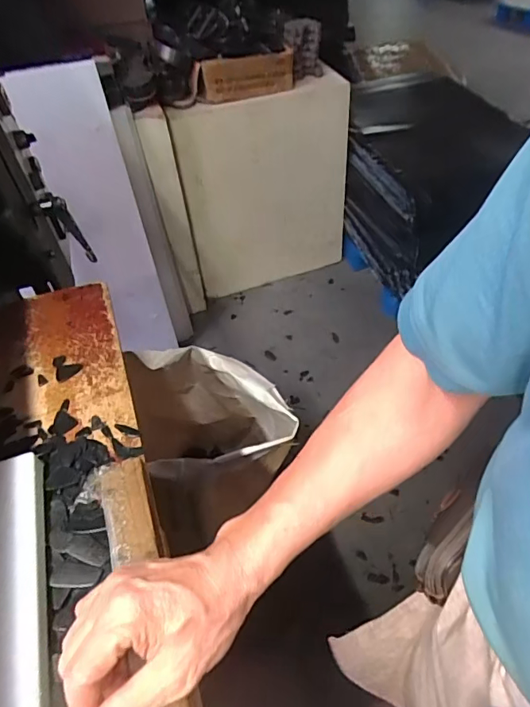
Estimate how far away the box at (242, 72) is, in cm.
149.6
